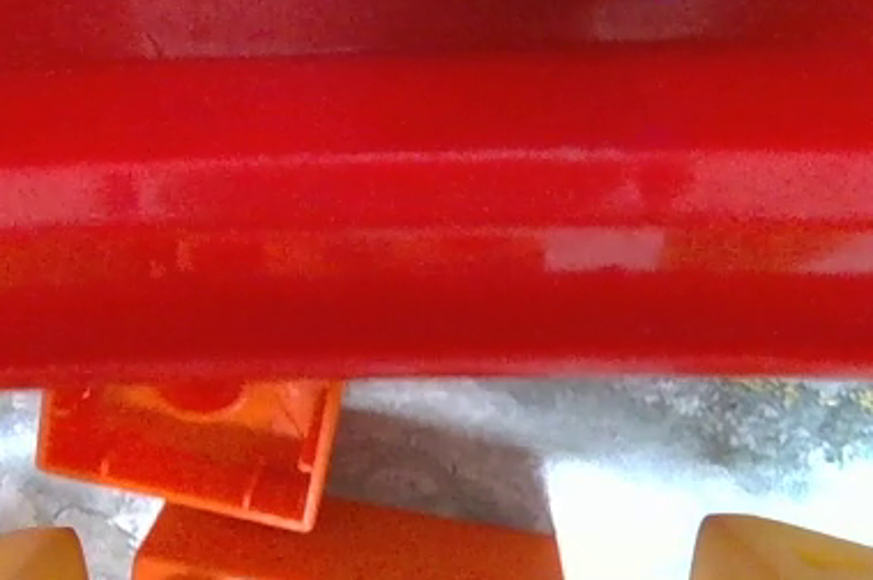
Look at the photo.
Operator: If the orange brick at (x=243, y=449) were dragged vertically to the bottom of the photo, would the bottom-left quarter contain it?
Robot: Yes
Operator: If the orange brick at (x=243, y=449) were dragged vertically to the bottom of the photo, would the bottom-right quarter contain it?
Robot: No
